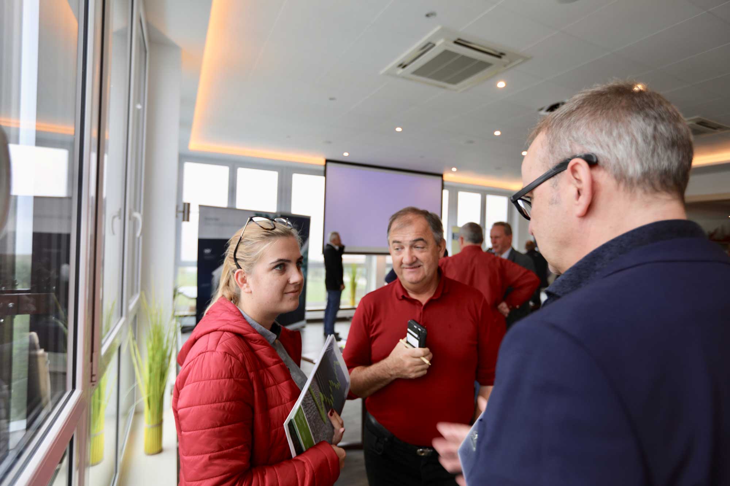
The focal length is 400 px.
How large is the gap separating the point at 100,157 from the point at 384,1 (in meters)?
2.41

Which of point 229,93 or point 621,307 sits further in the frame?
point 229,93

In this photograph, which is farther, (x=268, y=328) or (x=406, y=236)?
(x=406, y=236)

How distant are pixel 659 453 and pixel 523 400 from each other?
0.16 m

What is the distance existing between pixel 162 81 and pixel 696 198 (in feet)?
31.6

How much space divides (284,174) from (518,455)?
884 centimetres

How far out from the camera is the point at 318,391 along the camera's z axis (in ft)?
3.75

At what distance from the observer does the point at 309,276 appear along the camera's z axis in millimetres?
9180

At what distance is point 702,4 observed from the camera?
283 centimetres

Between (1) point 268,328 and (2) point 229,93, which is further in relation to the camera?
(2) point 229,93

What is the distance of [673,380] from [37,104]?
4.24ft

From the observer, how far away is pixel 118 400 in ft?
7.74

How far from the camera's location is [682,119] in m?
0.64

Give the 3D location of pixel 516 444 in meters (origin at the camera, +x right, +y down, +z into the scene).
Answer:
(0.19, 0.25, 0.51)

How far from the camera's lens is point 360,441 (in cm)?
321

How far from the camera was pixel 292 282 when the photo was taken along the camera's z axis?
53.1 inches

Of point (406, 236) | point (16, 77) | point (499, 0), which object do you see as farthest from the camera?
point (499, 0)

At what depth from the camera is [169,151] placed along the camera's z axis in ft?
11.8

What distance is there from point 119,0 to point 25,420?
6.85ft

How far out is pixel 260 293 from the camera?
1.31 metres

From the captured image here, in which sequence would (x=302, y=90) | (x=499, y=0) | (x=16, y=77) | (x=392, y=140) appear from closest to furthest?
(x=16, y=77), (x=499, y=0), (x=302, y=90), (x=392, y=140)

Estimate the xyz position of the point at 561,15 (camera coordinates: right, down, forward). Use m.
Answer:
(1.47, -1.70, 3.02)

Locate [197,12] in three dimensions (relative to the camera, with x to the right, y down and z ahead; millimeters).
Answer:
(-1277, -1754, 3072)
